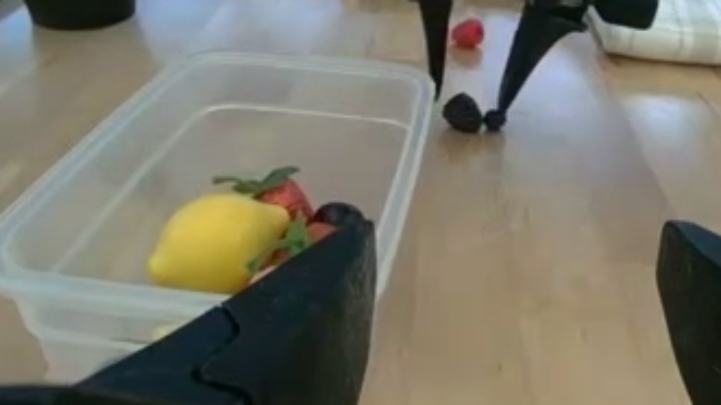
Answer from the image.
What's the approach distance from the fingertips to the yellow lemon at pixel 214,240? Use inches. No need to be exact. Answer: 6
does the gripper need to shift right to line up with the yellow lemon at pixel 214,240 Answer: nope
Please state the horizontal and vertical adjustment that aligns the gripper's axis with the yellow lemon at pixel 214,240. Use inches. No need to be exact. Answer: left by 4, down by 3
